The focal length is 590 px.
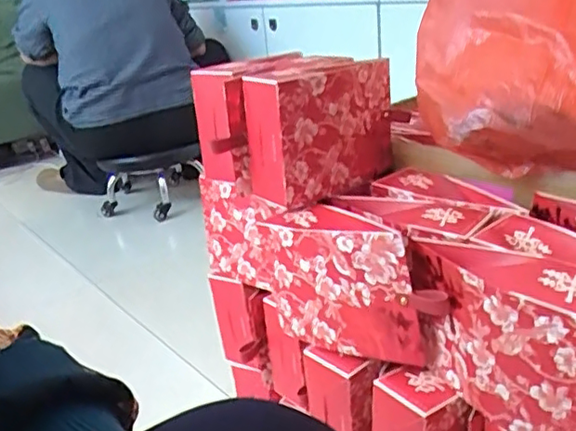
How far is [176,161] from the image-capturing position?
193.2 centimetres

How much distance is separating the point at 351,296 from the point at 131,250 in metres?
1.460

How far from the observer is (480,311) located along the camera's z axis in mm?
482

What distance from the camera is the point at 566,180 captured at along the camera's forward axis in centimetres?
60.5

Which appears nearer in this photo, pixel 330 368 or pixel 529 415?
pixel 529 415

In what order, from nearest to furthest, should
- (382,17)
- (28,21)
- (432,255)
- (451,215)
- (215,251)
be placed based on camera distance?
1. (432,255)
2. (451,215)
3. (215,251)
4. (382,17)
5. (28,21)

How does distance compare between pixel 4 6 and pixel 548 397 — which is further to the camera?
pixel 4 6

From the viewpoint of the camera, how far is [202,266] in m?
1.753

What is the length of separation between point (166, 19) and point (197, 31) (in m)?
0.260

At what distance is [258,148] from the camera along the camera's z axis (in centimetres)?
63.4

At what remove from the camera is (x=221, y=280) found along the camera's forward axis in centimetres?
82.6

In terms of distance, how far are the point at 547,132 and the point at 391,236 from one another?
17.6 centimetres

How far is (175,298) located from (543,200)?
140.3 centimetres

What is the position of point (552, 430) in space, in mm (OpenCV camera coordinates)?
(209, 170, 470)

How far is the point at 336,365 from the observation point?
2.050 feet

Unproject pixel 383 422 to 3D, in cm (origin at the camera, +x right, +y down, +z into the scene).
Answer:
(9.3, 20.2, 58.1)

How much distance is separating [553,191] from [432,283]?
19.0 cm

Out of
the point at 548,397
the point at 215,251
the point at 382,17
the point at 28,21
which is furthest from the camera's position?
the point at 28,21

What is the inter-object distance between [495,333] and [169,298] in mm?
1477

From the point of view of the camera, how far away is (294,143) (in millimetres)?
622

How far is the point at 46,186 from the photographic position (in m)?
2.205

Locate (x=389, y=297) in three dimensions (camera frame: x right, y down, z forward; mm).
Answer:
(97, 78, 564)

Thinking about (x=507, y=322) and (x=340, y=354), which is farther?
(x=340, y=354)
